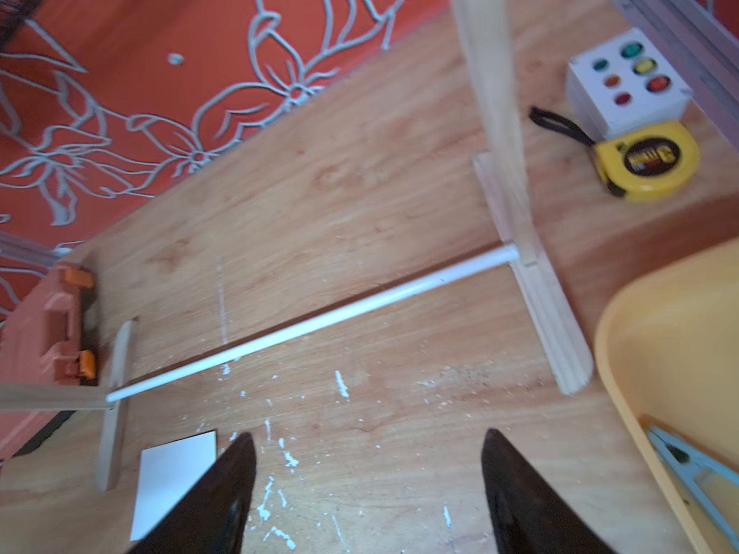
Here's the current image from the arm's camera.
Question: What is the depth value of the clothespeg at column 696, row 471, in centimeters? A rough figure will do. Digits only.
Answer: 19

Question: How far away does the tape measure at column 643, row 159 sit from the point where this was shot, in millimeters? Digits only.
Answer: 244

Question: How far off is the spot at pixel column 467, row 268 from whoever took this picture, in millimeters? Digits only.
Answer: 286

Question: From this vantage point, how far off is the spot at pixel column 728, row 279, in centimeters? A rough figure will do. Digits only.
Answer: 21

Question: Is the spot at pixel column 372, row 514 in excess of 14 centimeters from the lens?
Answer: yes

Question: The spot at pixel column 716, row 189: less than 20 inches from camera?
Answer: yes

